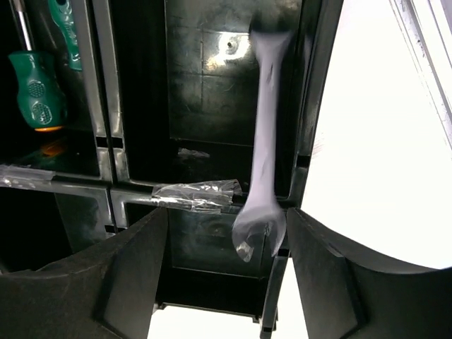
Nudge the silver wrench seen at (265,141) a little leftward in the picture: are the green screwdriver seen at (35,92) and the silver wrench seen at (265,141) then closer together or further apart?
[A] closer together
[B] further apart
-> A
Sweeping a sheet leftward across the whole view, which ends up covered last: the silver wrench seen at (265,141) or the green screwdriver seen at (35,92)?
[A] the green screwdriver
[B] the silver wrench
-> A
